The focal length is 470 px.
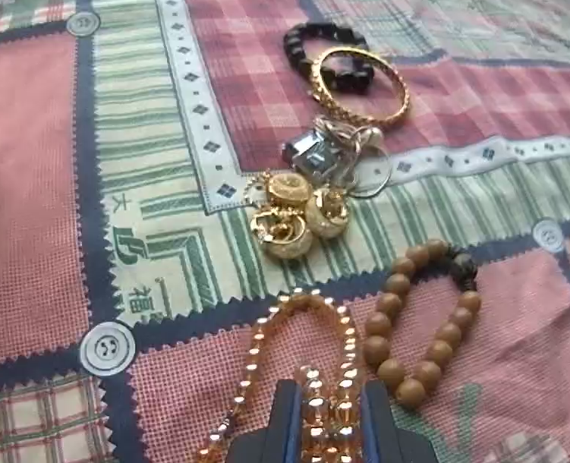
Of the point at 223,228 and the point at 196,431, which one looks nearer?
the point at 196,431

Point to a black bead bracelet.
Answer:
[322,43]

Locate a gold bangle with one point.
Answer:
[365, 85]

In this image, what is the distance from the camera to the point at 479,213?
250 mm

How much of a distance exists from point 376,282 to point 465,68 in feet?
0.733

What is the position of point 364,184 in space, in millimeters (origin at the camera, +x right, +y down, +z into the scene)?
(42, -26, 248)

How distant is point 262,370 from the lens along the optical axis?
0.591 feet

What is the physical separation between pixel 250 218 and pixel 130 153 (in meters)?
0.074

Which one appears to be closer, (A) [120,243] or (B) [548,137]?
(A) [120,243]

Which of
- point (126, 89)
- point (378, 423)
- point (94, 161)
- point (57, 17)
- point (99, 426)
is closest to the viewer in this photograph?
point (378, 423)

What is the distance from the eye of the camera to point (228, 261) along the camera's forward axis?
206 millimetres

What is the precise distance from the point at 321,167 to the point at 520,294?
0.407 feet

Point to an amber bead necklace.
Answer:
(322, 457)

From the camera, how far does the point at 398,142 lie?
0.272 metres

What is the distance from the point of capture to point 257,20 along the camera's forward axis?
0.325 meters

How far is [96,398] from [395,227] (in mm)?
162

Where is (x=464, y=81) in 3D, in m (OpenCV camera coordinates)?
(0.128, -0.112, 0.313)

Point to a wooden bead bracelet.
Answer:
[426, 316]

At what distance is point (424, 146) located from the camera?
0.891 ft

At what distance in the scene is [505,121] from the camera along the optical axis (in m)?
0.309

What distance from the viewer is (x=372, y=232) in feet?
0.752
